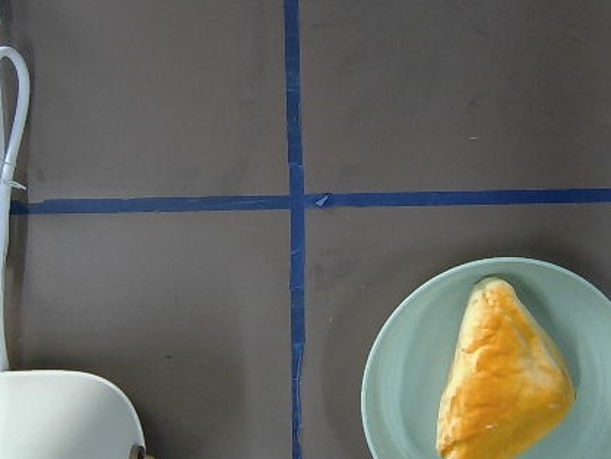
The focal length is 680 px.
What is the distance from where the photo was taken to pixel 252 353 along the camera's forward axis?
1.599ft

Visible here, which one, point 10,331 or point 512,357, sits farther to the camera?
point 10,331

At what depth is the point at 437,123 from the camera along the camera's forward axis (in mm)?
477

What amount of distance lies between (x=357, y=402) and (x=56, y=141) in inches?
11.08

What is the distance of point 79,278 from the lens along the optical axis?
1.571 ft

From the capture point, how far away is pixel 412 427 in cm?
49.0

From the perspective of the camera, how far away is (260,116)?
0.47 meters

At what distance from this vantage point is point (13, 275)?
477mm

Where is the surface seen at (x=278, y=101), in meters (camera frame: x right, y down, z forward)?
(-0.019, -0.089, 0.472)

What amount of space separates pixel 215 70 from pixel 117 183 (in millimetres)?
103

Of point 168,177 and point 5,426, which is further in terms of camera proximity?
point 168,177

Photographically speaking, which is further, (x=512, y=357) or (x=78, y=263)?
(x=78, y=263)

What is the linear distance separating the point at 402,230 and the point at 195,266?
0.490 ft

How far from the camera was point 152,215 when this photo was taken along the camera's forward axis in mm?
476

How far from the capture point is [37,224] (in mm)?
475

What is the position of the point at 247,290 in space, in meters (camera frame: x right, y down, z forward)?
(-0.041, 0.043, 0.483)

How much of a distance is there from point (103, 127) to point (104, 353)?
15.9 centimetres

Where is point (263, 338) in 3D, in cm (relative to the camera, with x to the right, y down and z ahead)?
(-3.0, 7.8, 48.7)

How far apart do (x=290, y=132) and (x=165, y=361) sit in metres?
0.19

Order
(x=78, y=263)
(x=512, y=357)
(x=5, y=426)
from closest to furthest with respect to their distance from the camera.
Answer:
(x=5, y=426) → (x=512, y=357) → (x=78, y=263)

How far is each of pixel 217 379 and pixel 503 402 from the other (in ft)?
0.65

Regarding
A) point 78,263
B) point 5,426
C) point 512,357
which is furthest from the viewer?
point 78,263

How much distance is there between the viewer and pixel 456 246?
48.5cm
